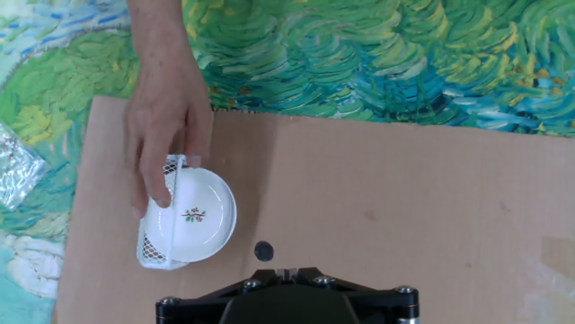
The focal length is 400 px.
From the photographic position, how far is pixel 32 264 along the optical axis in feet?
1.570

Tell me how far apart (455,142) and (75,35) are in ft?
1.576

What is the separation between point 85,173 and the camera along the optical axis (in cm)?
48.3

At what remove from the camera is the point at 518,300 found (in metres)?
0.418

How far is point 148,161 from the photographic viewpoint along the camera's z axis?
368mm

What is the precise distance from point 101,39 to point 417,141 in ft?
1.330

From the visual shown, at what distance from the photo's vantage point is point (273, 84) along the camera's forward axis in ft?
1.581

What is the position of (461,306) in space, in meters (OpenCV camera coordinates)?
(0.177, 0.143, 0.423)

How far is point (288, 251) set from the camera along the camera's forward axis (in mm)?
448

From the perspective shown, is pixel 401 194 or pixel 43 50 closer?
pixel 401 194

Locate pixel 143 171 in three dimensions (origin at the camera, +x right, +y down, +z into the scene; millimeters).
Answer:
(-136, 3, 372)

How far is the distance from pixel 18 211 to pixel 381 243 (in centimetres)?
43.0

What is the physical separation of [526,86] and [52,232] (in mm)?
570

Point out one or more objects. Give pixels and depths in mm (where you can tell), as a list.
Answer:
- white wire-mesh basket (154, 241)
- plate (190, 215): 453 mm
- cardboard sheet (377, 198): 447 mm

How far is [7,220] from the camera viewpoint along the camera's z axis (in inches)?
19.25

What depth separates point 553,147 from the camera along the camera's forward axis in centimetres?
43.8

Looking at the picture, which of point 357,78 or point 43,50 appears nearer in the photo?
point 357,78

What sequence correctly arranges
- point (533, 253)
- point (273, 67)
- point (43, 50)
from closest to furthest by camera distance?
point (533, 253) → point (273, 67) → point (43, 50)
